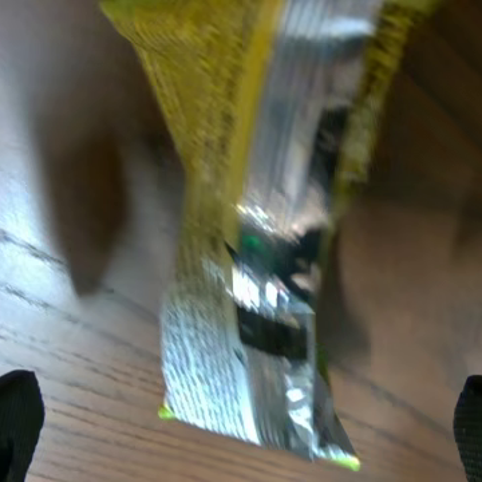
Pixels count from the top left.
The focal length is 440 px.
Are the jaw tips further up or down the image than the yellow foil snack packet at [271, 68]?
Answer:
down
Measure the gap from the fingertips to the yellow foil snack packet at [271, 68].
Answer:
2.7 inches
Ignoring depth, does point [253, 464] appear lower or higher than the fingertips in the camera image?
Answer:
lower
